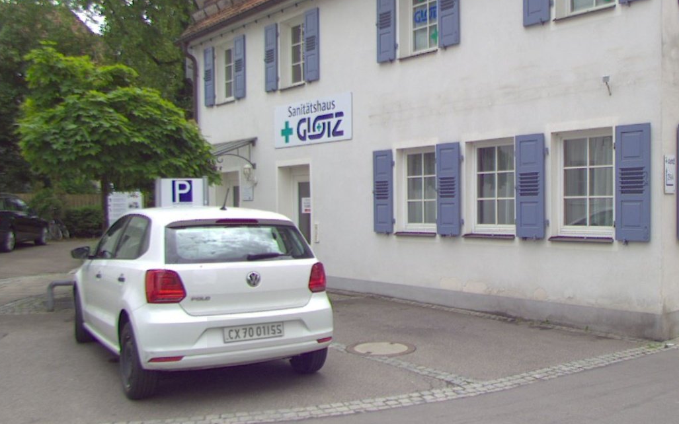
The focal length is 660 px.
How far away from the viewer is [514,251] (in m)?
8.80

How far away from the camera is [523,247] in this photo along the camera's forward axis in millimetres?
8675

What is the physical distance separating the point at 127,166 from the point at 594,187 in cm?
634

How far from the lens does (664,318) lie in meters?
7.09

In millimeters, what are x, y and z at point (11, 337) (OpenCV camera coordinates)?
(-3528, 1326, 7681)

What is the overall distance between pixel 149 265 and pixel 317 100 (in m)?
7.62

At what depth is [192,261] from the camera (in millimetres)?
5152

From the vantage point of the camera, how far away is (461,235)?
31.4 feet

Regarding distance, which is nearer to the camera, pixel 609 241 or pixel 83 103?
pixel 609 241

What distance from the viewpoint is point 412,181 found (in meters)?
10.9

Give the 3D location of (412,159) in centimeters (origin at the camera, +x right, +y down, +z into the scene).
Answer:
(125, -85, 1096)

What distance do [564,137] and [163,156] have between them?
5.62 meters

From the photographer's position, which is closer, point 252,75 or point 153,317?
point 153,317

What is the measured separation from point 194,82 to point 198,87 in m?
0.18

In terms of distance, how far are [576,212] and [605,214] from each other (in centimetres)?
42

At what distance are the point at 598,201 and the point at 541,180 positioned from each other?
804 millimetres

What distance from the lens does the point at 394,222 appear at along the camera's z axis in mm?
10735

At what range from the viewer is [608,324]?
767cm

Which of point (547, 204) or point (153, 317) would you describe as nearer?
point (153, 317)

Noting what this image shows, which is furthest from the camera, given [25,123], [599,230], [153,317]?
[25,123]

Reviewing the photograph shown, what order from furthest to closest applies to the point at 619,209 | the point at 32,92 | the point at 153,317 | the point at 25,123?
1. the point at 32,92
2. the point at 25,123
3. the point at 619,209
4. the point at 153,317

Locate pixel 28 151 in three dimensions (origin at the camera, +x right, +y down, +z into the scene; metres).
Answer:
(-4.04, -0.76, 9.27)

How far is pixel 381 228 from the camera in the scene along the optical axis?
1095 cm
